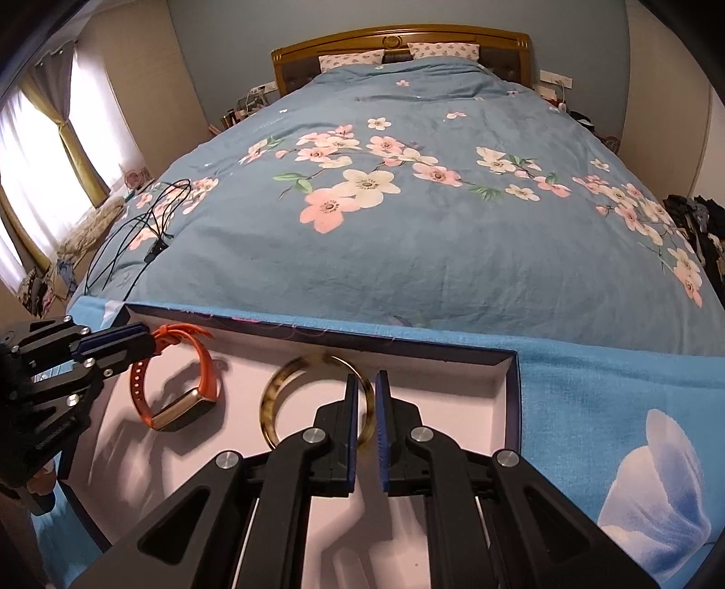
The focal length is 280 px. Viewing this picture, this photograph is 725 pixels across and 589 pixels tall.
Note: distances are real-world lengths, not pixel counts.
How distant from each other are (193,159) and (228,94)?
1.628 m

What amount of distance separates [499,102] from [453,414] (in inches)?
48.46

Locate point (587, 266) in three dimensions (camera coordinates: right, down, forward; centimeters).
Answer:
(27.7, -5.9, 26.1)

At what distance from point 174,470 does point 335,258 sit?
10.24 inches

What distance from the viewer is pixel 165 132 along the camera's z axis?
1521 millimetres

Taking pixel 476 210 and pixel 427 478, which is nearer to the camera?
pixel 427 478

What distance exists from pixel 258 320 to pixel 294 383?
0.040 m

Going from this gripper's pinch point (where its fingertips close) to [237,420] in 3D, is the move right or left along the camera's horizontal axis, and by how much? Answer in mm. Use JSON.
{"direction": "left", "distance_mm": 75}

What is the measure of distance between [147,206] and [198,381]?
89.5 cm

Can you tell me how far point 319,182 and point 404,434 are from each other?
0.384m

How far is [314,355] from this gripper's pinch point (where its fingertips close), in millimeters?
38

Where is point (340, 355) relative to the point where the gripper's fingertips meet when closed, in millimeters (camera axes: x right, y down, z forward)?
(-14, -15, 16)

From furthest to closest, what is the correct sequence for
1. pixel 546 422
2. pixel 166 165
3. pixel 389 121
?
1. pixel 166 165
2. pixel 389 121
3. pixel 546 422

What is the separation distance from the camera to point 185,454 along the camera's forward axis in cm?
13.1

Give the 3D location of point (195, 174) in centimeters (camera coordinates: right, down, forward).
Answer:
(-57.7, -48.0, 73.9)

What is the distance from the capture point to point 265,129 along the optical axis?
0.717 m

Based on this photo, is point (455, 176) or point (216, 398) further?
point (455, 176)

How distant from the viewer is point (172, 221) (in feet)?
1.863

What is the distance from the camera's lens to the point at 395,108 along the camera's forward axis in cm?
68.0

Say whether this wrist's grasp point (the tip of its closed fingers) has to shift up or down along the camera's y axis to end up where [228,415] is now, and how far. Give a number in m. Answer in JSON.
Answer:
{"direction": "down", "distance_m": 0.024}

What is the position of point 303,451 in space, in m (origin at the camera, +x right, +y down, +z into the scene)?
(-0.017, 0.037, 0.068)

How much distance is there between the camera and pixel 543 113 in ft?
2.212

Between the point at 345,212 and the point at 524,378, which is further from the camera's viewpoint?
the point at 345,212

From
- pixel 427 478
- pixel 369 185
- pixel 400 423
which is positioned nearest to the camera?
pixel 427 478

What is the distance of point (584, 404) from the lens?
0.359 ft

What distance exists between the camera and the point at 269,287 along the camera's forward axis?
1.027 ft

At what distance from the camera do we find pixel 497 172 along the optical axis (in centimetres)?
44.0
